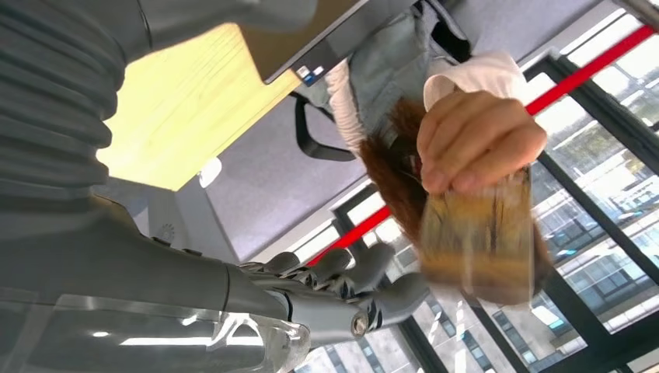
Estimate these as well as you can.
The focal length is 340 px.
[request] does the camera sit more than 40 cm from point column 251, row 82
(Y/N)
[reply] Y
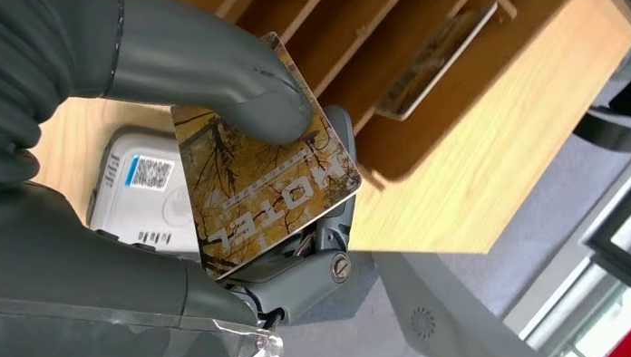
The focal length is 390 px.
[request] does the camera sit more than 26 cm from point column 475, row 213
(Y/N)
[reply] Y
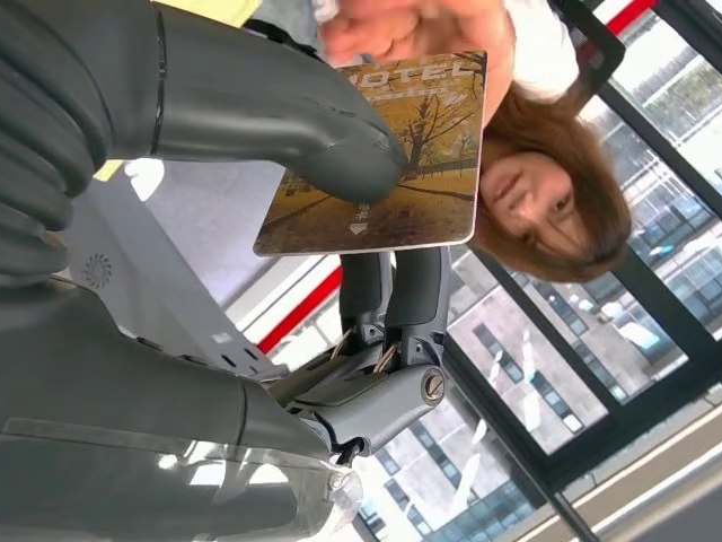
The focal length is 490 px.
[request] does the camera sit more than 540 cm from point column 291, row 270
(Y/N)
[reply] N
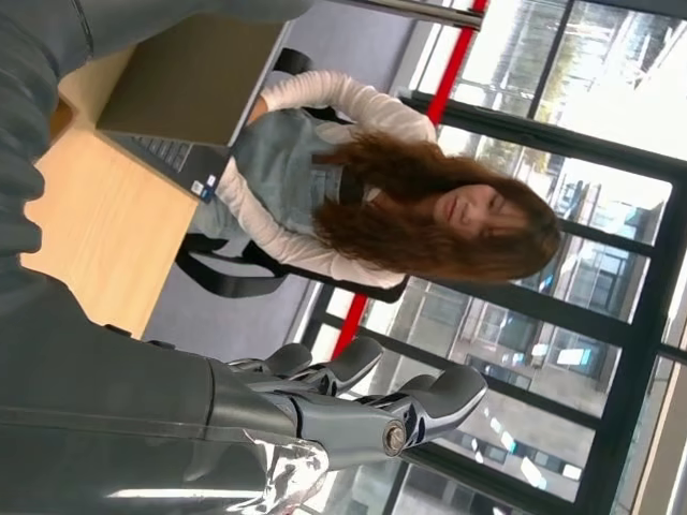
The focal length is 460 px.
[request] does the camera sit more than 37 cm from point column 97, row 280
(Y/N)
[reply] Y
